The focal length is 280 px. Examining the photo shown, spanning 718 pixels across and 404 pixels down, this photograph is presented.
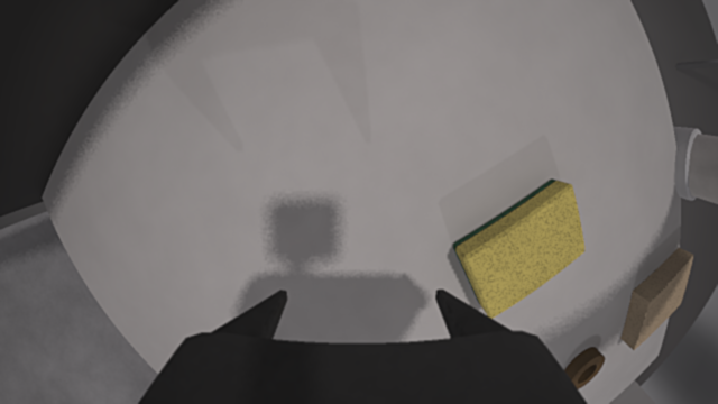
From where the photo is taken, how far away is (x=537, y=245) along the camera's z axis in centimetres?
15.4

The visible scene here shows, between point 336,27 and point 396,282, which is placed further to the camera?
point 396,282

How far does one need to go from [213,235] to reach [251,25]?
0.144 metres

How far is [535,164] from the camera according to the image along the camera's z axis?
16.7cm

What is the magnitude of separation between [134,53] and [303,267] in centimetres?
21.2

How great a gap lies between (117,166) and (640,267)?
530mm

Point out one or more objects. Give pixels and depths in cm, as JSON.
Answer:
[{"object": "sponge", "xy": [522, 247], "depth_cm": 15.4}, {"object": "box", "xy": [650, 296], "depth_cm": 17.5}]

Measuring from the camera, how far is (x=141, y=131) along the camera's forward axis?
0.155 metres

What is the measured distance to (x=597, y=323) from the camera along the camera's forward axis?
0.208 meters

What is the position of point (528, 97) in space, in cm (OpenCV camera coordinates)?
(11.7, -7.2, 15.6)

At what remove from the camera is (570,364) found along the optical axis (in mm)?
219

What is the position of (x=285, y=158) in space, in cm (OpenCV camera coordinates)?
(-4.5, -2.6, 16.4)

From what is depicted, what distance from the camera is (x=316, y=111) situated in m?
0.157

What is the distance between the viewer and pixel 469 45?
0.148 meters

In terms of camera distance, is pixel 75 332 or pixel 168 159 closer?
pixel 168 159

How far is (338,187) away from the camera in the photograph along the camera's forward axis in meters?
0.168

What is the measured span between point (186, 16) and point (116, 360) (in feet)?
1.330
